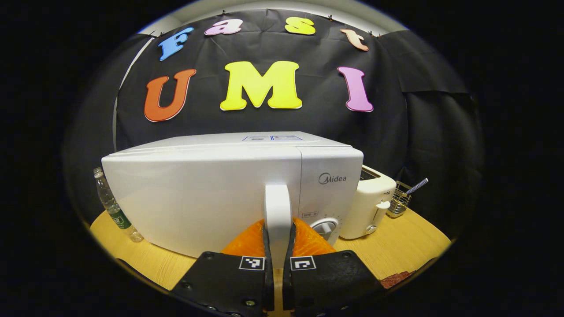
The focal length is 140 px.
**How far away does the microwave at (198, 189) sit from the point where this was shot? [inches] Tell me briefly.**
Depth: 4.6 inches.

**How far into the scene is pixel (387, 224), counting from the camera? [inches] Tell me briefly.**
That's 10.0 inches.

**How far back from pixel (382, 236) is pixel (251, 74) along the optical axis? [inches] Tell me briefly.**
Around 10.7 inches deeper.

